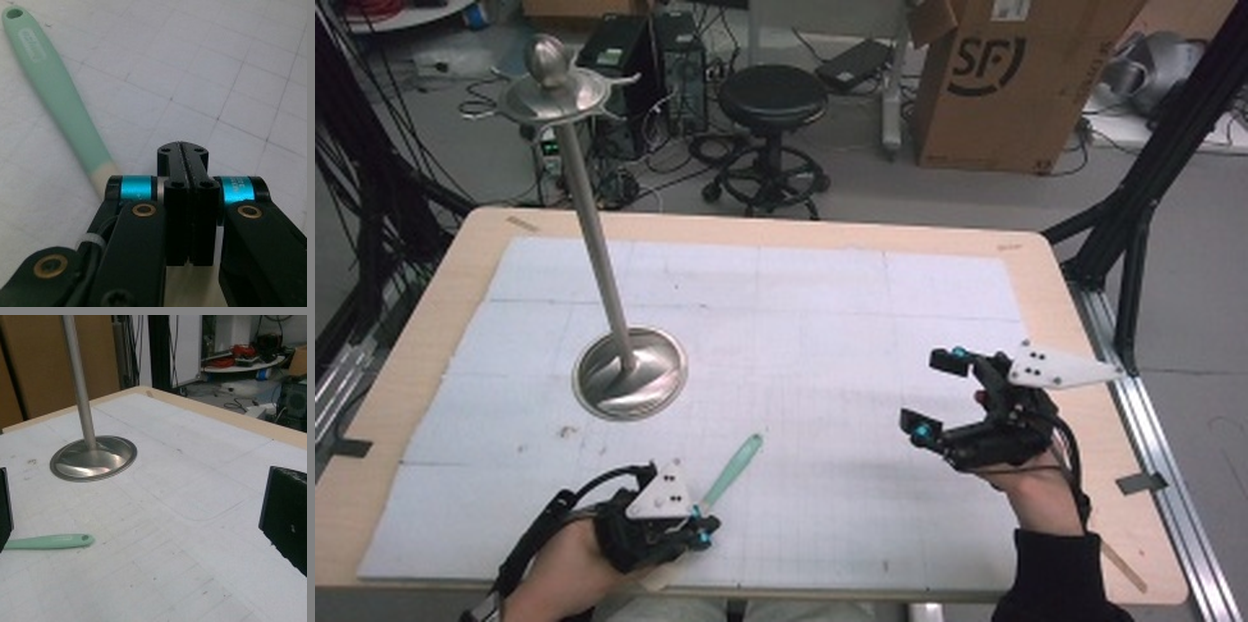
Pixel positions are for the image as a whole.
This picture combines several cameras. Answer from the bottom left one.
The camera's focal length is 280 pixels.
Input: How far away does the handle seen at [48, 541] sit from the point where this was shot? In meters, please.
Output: 0.296
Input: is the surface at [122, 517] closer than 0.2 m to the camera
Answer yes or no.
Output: No.
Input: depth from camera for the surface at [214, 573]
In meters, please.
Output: 0.266
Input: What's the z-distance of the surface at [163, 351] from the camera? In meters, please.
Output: 1.303
